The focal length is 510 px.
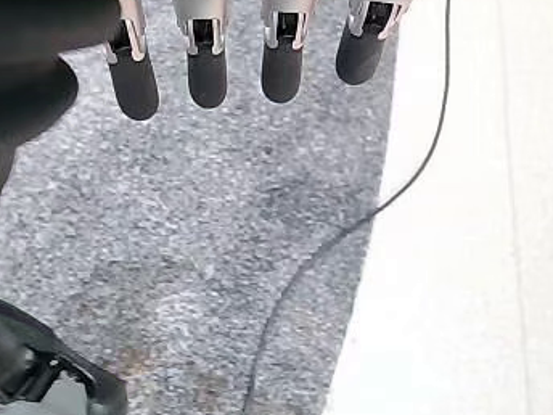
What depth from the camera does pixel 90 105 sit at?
0.54m

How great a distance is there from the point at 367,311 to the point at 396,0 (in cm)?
50.6

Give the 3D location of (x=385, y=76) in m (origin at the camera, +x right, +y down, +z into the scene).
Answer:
(0.143, -0.173, 0.691)

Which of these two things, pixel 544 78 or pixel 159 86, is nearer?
pixel 159 86

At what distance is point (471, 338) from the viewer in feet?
2.16

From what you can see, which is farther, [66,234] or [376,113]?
[376,113]

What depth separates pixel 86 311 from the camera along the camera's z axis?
498 millimetres

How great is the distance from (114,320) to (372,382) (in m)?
0.30

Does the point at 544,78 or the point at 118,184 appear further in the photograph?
the point at 544,78

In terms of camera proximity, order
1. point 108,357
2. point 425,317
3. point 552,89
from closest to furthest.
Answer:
point 108,357, point 425,317, point 552,89

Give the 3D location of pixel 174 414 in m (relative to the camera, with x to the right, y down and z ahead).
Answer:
(-0.103, 0.209, 0.509)

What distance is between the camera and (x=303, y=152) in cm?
62.3

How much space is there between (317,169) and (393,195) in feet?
0.36

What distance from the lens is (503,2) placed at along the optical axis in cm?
81.5

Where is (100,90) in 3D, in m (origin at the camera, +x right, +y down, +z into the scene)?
(-0.193, -0.128, 0.548)

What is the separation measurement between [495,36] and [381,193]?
0.34m

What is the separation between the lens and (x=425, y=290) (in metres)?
0.65

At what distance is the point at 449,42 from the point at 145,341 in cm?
58.5

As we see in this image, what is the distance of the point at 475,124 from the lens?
73.8 cm

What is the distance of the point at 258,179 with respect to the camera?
1.950 feet

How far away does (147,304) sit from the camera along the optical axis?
520 millimetres

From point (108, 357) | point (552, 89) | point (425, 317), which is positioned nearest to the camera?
point (108, 357)
